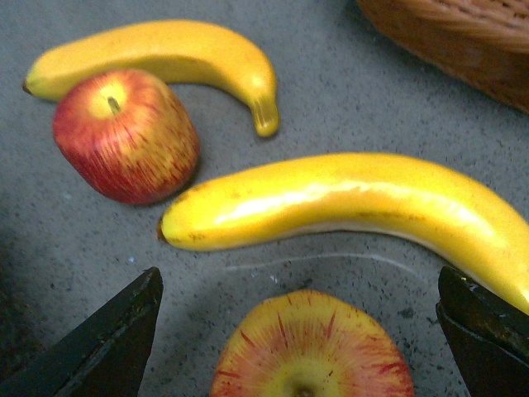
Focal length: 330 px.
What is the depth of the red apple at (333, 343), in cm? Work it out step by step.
Real size ≈ 5.4 cm
Edge pixels: (227, 343), (393, 343)
Size in pixels = 393 − 227 = 166 px
Depth = focal length × real size / size in pixels = 330 × 5.4 / 166 = 10.7 cm
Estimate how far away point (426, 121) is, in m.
0.22
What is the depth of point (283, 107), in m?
0.23
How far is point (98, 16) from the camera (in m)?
0.31
